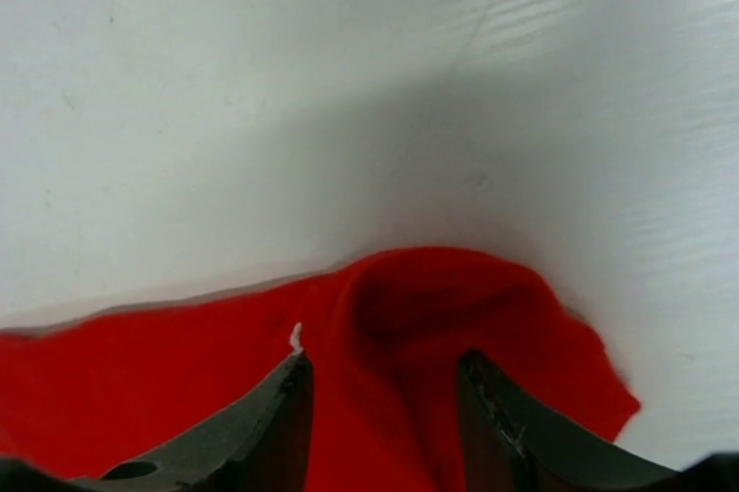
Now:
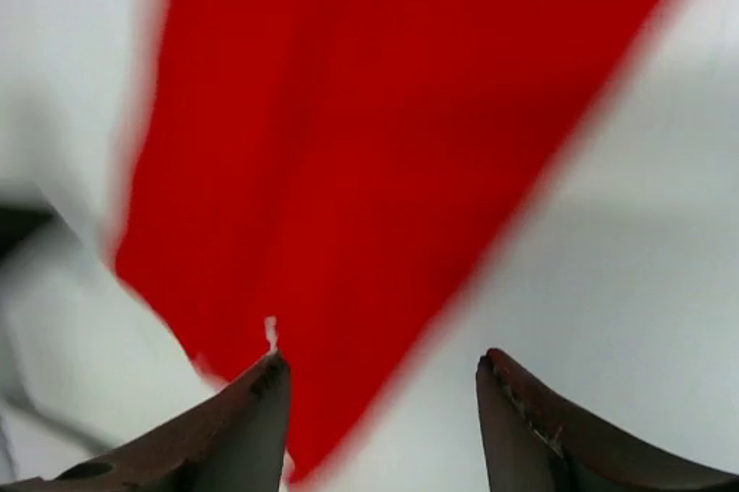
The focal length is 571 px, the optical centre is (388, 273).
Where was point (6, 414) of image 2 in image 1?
out of view
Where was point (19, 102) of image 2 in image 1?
out of view
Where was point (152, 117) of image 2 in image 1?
out of view
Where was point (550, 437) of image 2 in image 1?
on the gripper
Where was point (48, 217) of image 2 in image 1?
out of view
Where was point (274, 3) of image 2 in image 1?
out of view
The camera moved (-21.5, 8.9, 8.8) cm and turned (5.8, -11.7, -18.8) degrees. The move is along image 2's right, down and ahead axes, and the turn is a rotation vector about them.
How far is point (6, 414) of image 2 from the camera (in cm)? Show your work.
Match in image 1: out of view, so can't triangulate
Depth by eye ~ 65.7 cm
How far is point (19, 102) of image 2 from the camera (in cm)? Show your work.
Match in image 1: out of view, so can't triangulate
Depth by eye ~ 46.6 cm
